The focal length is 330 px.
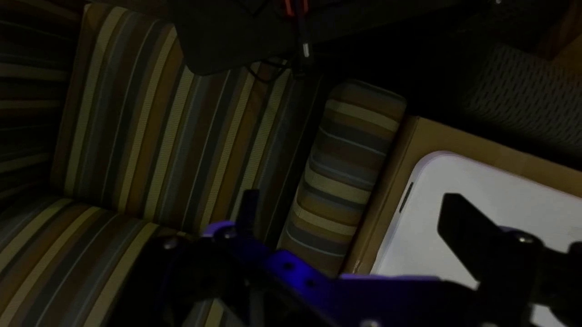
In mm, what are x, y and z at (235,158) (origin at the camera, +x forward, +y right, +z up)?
(818, -137, 17)

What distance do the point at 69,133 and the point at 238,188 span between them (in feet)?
1.46

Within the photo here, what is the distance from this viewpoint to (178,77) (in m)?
0.80

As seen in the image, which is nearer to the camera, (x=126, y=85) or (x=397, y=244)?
(x=397, y=244)

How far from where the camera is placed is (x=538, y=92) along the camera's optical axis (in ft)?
1.88

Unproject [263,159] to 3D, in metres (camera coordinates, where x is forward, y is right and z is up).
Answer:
(0.817, -0.070, 0.015)

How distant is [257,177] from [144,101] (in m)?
0.33

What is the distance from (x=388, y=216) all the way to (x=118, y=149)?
66.2 centimetres

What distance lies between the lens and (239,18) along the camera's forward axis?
46.0 cm

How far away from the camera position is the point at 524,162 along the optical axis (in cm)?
57.6

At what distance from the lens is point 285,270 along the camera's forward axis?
0.295ft

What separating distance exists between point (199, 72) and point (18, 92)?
51.1 cm

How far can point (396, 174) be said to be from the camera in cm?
58.6

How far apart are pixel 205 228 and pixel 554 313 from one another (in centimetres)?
80.8

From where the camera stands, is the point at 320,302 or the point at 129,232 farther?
the point at 129,232

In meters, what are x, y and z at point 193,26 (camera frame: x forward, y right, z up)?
(0.474, -0.140, 0.197)

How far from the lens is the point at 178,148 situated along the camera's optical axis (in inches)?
32.33

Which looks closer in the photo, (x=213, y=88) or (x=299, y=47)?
(x=299, y=47)

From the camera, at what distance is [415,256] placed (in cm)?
56.6

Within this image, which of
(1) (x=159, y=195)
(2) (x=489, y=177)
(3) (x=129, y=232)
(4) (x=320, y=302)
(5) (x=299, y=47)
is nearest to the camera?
(4) (x=320, y=302)

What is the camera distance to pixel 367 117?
0.59 metres

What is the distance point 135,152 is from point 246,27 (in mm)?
516

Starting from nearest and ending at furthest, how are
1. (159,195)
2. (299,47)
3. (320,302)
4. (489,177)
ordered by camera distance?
1. (320,302)
2. (299,47)
3. (489,177)
4. (159,195)
